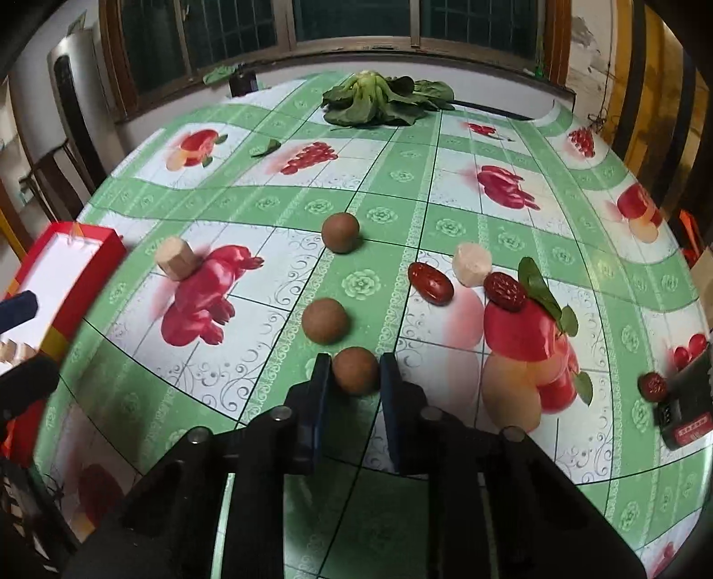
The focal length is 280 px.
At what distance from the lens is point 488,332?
0.132 m

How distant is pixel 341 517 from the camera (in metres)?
0.083

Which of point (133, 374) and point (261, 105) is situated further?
point (261, 105)

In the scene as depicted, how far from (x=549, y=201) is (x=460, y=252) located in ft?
0.523

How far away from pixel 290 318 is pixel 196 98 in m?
1.629

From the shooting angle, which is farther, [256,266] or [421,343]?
[256,266]

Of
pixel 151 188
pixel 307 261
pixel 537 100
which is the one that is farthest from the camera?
pixel 537 100

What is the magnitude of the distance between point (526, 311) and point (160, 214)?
34.1 centimetres

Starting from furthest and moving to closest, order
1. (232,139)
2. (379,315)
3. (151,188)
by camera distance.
1. (232,139)
2. (151,188)
3. (379,315)

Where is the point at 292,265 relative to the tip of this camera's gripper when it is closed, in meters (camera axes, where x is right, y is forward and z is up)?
(-0.040, 0.040, 0.054)

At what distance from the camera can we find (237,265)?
0.568 ft

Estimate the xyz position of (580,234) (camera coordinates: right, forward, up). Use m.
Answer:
(0.204, 0.180, 0.053)

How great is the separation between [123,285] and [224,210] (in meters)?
0.114

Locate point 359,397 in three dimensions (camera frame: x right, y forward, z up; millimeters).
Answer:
(3, 117, -46)

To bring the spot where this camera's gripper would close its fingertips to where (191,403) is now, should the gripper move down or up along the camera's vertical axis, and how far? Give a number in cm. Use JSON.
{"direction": "down", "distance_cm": 2.0}

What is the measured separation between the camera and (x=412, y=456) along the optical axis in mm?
65

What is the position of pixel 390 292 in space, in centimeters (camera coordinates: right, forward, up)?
(2.0, 15.2, 0.1)

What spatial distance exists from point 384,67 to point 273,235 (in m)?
1.170

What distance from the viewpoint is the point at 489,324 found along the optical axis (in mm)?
135

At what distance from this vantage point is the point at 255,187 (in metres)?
0.238

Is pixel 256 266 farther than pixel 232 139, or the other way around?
pixel 232 139

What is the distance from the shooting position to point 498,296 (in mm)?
135

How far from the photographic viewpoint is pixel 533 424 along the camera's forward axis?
99 millimetres

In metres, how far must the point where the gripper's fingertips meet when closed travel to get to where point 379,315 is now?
0.032

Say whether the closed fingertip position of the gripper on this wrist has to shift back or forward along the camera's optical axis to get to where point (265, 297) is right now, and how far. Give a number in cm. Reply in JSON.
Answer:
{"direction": "forward", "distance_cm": 2.5}

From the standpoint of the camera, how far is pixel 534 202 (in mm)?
208

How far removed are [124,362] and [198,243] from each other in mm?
109
